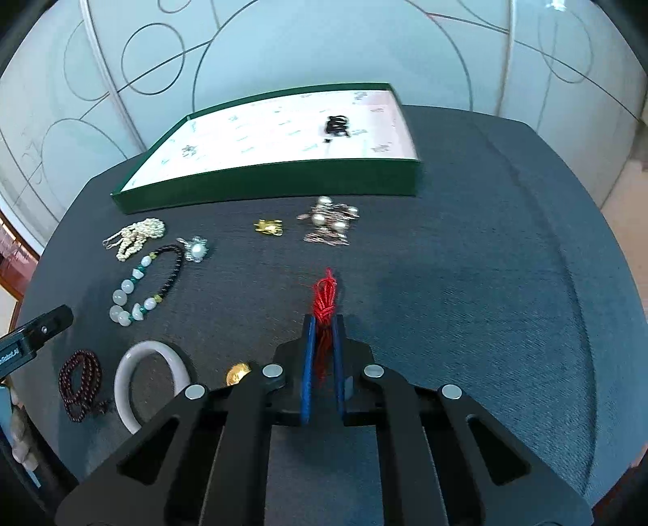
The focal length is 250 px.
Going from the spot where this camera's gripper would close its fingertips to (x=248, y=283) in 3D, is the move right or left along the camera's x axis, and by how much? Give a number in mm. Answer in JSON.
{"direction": "left", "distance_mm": 51}

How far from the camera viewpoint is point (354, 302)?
0.14 metres

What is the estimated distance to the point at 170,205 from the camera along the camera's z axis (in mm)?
219

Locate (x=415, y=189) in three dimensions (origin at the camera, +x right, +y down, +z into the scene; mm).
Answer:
(71, -56, 180)

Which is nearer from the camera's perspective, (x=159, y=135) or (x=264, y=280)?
(x=264, y=280)

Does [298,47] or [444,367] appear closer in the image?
[444,367]

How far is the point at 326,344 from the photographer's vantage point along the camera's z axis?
120 mm

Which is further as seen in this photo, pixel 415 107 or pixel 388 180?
pixel 415 107

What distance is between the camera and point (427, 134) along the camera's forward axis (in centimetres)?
24.5

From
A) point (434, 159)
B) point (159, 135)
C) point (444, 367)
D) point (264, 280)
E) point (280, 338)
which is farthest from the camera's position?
point (159, 135)

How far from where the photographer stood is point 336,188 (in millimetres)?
189

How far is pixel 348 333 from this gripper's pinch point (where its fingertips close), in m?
0.01

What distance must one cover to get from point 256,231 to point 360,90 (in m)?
0.26

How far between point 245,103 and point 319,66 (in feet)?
0.42

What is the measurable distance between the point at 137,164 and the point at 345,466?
0.38 meters

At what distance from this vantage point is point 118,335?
0.14 m

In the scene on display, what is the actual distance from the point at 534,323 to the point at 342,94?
346 mm

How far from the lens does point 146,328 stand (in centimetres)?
14.5

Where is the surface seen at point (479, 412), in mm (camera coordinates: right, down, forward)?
(46, 44, 52)

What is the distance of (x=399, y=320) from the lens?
132 millimetres

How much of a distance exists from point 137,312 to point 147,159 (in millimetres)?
239

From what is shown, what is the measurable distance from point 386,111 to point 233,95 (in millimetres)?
256

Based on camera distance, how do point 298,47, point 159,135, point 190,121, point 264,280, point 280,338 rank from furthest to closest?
point 159,135 → point 190,121 → point 298,47 → point 264,280 → point 280,338

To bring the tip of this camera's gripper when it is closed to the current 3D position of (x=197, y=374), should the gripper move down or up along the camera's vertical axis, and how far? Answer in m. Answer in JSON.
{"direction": "down", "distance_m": 0.031}

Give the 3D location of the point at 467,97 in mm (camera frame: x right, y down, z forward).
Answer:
(247, -281, 305)

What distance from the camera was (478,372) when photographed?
0.11 meters

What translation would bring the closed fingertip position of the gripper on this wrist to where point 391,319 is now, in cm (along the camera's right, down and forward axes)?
(3.6, -0.4, 0.4)
